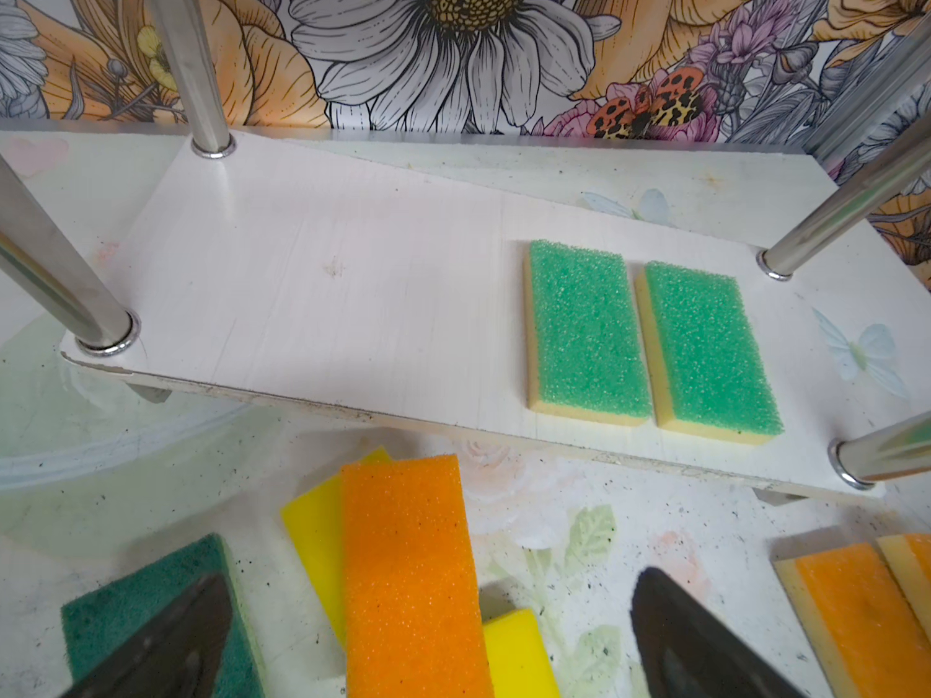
Q: If the green sponge at (x=587, y=375) and the orange sponge at (x=418, y=670) were accidentally swapped, on which side of the green sponge at (x=587, y=375) would the orange sponge at (x=418, y=670) then be, right or left?
a. left
b. right
A: b
Q: A caption banner slides in from one edge of the photo. From which edge, top or bottom, must it come to cover the orange sponge at (x=418, y=670) before the green sponge at (x=587, y=375)?
a. top
b. bottom
A: b
Q: Which direction word would mislead someone about where the orange sponge at (x=418, y=670) is relative to the green sponge at (x=587, y=375), left or right?
a. right
b. left
A: a
